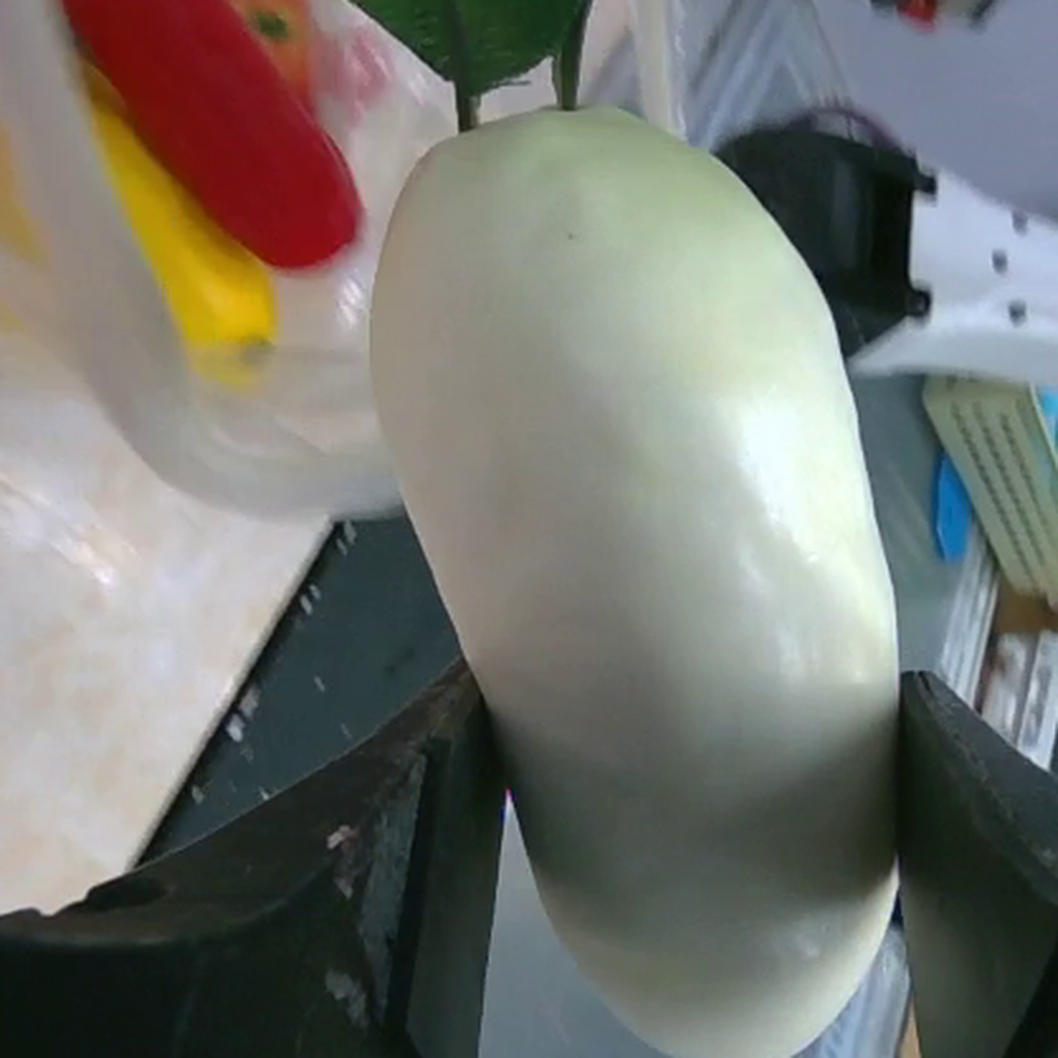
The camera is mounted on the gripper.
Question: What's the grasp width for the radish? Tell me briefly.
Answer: It's about 2.0 inches across.

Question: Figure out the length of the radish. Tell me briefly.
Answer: Estimated 4.6 inches.

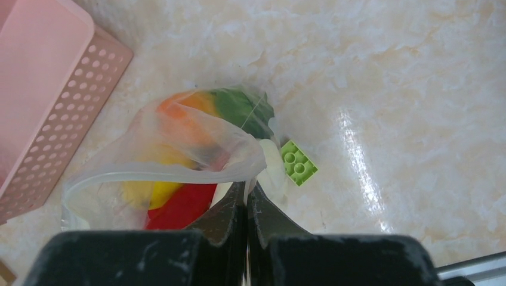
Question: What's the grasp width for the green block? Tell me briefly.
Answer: It's about 1.2 inches across.

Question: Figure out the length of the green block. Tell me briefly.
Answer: Estimated 1.9 inches.

